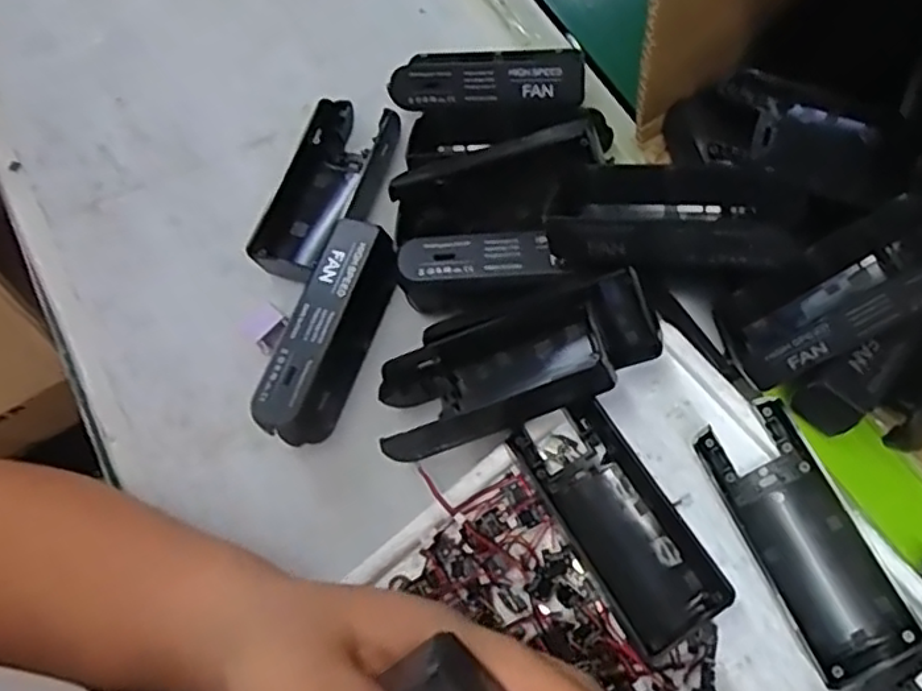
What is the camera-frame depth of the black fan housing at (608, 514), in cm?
32.0
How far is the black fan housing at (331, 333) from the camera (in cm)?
36.1
